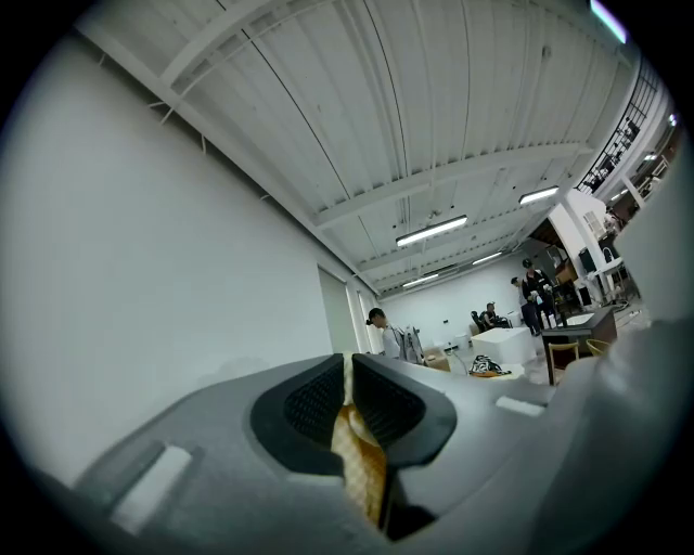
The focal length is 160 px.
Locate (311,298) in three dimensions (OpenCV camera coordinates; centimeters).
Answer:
(-34.1, 25.6, 167.3)

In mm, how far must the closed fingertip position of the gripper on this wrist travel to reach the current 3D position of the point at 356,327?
3235

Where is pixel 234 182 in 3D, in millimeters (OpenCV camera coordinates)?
(-882, -738, 1071)

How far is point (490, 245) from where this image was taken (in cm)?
372.8

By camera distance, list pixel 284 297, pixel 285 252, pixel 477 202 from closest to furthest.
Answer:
pixel 284 297 < pixel 285 252 < pixel 477 202

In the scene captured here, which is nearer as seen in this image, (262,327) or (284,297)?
(262,327)

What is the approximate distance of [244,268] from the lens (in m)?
0.976

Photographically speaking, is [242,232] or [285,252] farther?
[285,252]

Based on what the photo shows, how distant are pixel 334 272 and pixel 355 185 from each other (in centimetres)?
146.0

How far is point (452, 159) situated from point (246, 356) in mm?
2637

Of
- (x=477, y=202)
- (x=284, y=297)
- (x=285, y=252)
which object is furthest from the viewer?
(x=477, y=202)

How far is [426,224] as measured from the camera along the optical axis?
8.397 feet

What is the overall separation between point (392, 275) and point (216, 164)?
419.4cm

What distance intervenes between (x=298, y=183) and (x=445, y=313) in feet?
15.586

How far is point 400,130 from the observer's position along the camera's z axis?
1157 mm

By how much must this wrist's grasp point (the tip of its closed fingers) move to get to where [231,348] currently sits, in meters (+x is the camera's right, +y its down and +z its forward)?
(-0.588, 0.330, 0.591)

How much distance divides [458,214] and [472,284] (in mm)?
2702

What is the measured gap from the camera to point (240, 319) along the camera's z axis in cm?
81.8

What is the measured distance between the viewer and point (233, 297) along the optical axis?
82.7 cm

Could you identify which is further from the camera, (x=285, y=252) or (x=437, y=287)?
(x=437, y=287)

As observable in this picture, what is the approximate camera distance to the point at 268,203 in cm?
147.3

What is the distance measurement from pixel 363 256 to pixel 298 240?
1.753m

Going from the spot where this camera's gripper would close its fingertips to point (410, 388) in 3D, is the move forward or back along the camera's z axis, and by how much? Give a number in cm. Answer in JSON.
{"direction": "back", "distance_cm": 5.0}

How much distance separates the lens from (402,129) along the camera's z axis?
1141 mm

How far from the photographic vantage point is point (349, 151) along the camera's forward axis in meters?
1.303

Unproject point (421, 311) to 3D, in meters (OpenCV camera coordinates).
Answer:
(2.230, 1.094, 4.442)

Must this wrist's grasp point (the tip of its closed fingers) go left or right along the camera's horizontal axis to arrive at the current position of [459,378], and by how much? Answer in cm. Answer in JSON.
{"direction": "right", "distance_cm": 4.7}
